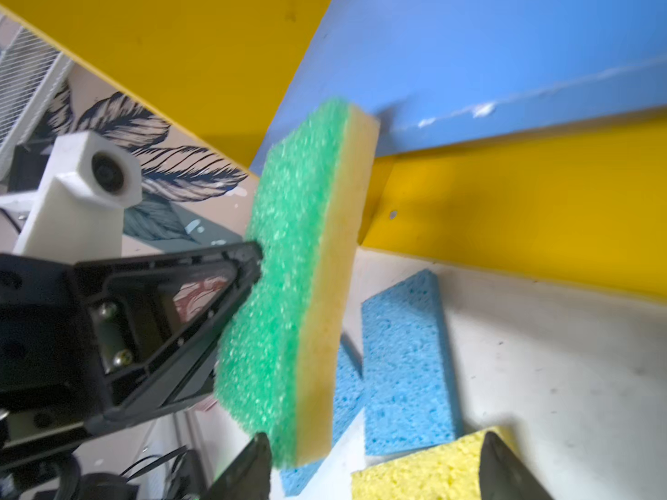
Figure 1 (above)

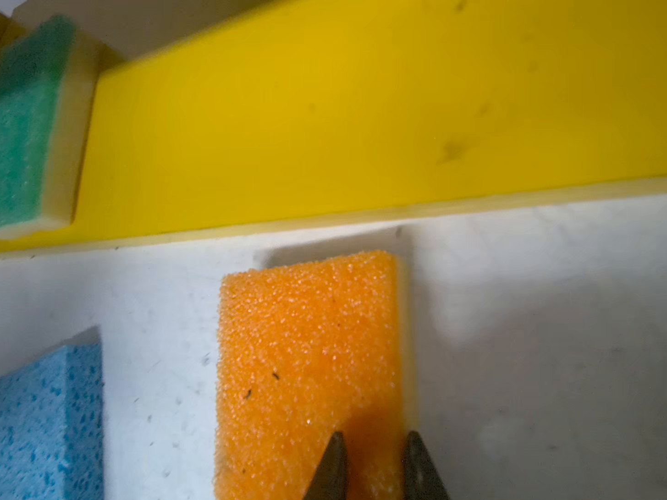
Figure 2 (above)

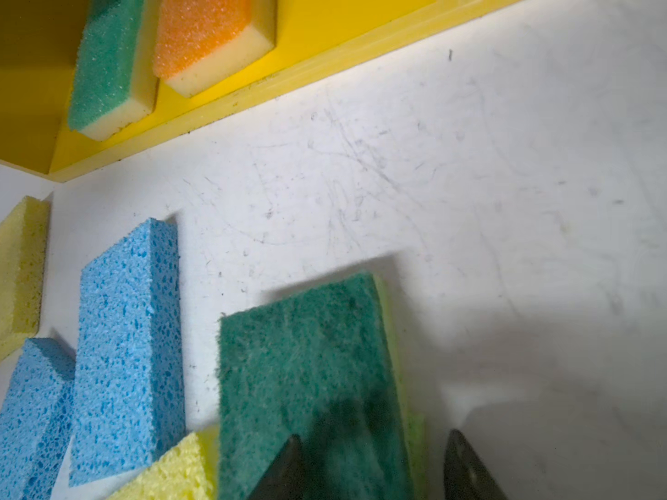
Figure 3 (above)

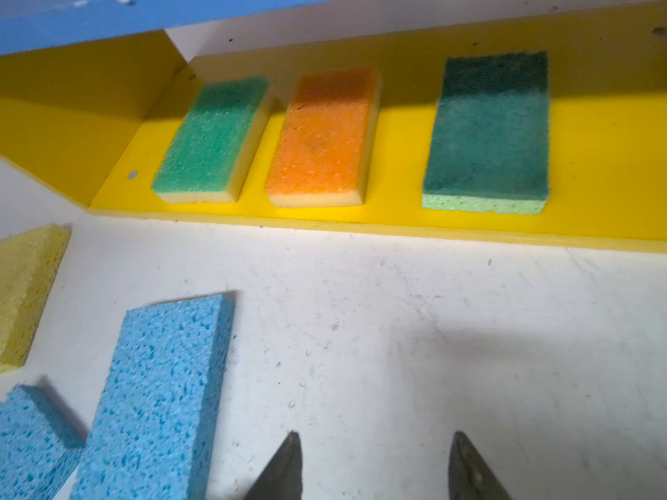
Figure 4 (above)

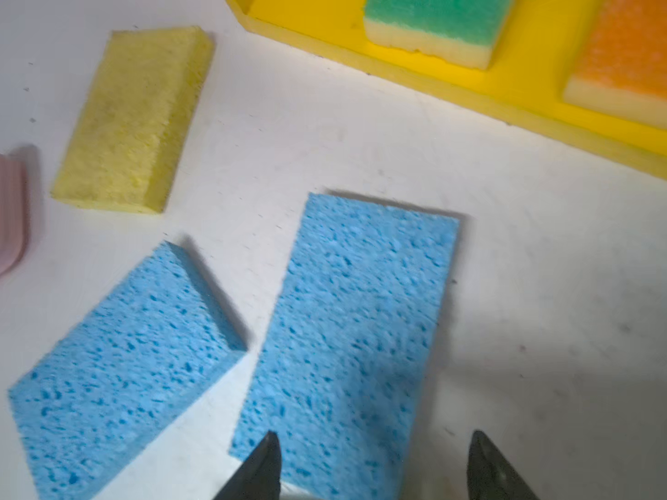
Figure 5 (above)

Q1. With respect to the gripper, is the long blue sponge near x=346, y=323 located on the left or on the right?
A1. left

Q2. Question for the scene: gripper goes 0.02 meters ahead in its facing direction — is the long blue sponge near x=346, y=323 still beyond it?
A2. yes

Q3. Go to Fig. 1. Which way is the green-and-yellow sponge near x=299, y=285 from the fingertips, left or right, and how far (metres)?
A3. 0.026 to the left

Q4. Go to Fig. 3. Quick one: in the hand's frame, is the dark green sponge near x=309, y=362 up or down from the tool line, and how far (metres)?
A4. 0.016 up

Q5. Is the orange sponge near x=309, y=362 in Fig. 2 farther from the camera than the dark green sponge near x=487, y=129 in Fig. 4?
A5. no

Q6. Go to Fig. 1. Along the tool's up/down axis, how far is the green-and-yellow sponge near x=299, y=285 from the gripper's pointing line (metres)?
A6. 0.034 up

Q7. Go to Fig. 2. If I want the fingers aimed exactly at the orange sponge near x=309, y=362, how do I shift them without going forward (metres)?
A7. 0.021 to the left, 0.018 up

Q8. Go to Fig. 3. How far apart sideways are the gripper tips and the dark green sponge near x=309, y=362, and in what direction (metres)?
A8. 0.021 to the left

